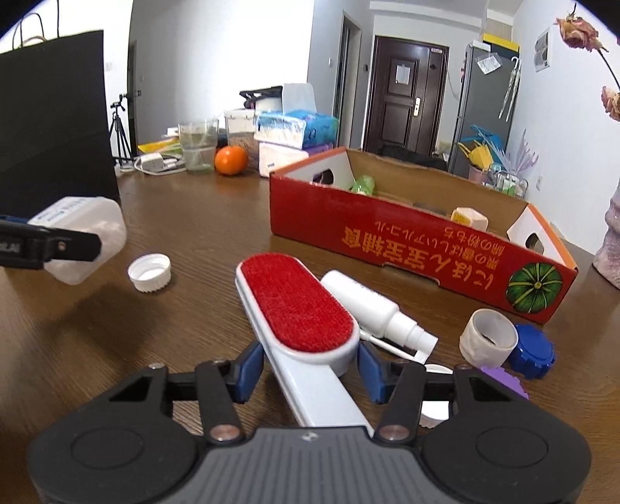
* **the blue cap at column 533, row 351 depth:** 175 millimetres.
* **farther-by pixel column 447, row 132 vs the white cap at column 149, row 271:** 3456 millimetres.
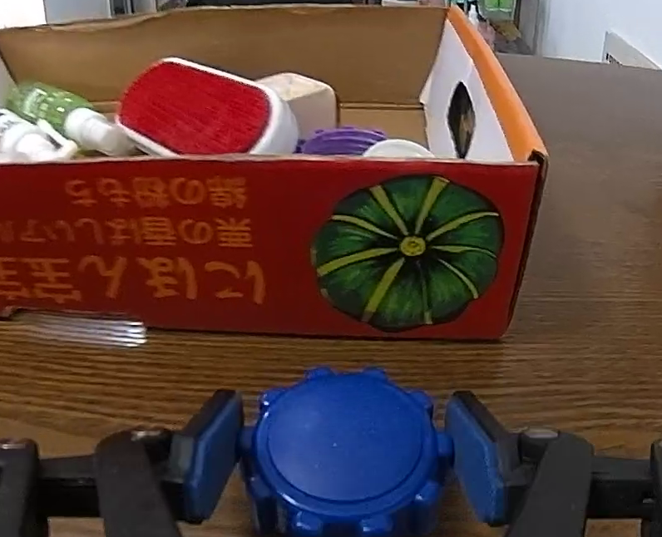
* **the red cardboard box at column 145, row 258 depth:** 198 millimetres.
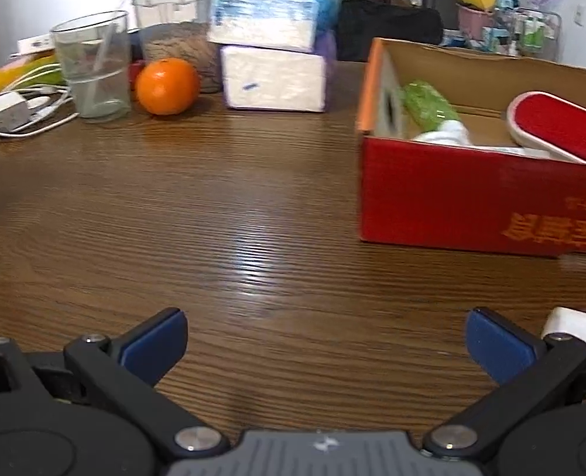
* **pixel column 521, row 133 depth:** 335 millimetres.
